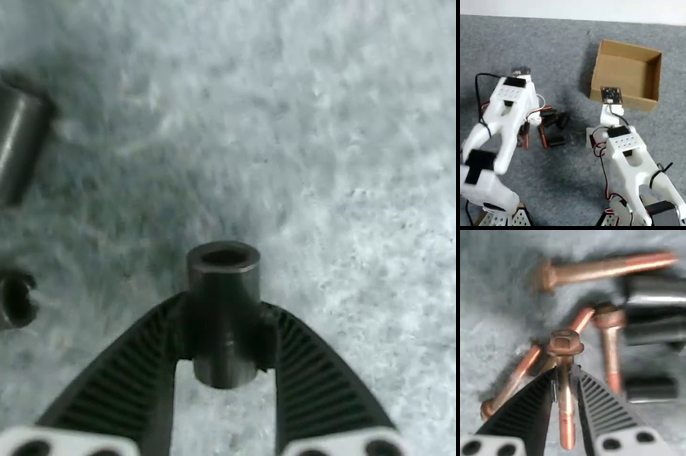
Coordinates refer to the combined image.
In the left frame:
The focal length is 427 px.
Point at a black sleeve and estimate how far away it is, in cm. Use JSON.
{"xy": [223, 286], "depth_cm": 10.5}
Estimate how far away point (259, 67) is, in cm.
13.2
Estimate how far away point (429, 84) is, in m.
0.13
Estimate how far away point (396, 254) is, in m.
0.13
